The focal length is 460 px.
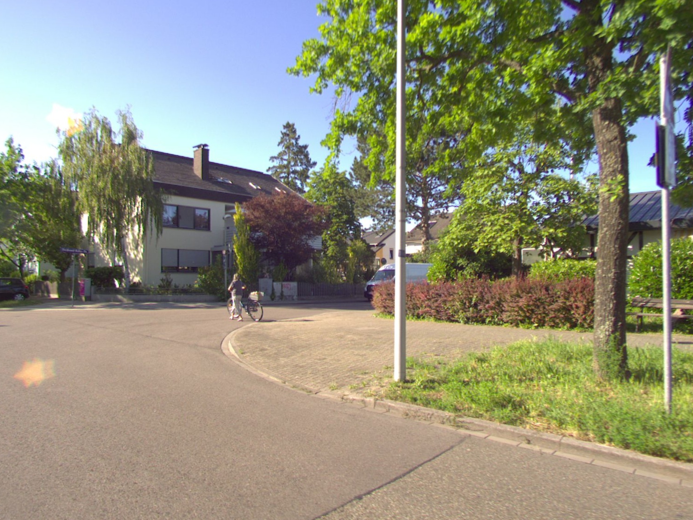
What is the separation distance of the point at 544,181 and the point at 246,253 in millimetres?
16224

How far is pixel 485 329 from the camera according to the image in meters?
12.3

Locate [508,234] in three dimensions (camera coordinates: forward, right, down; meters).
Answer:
(15.43, 5.26, -0.81)

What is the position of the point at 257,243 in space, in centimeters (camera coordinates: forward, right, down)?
(2649, -517, -90)

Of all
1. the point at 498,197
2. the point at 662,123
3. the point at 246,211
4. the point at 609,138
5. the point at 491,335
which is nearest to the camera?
the point at 662,123

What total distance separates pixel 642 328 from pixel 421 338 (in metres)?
5.28

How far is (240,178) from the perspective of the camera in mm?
38257

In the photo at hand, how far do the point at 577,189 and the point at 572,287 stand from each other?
17.5 feet

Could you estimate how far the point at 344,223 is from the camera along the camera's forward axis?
46624 millimetres

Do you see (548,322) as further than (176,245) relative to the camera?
No

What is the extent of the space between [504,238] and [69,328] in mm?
14911

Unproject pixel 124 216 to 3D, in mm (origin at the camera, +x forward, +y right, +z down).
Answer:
(24659, -12135, -2312)

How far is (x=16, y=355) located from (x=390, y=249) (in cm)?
6832

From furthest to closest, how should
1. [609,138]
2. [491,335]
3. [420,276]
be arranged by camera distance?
[420,276]
[491,335]
[609,138]

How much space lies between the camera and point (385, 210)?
118 feet

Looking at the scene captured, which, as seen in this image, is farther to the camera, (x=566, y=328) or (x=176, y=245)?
(x=176, y=245)

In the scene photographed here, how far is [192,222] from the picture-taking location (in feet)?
107

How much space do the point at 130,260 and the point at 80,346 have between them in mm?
19798

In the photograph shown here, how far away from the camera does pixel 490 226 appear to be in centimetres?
1614

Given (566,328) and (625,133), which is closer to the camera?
(625,133)

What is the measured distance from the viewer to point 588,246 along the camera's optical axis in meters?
16.3

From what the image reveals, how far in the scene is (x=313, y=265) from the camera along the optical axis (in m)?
31.2

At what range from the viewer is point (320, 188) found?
48498 mm
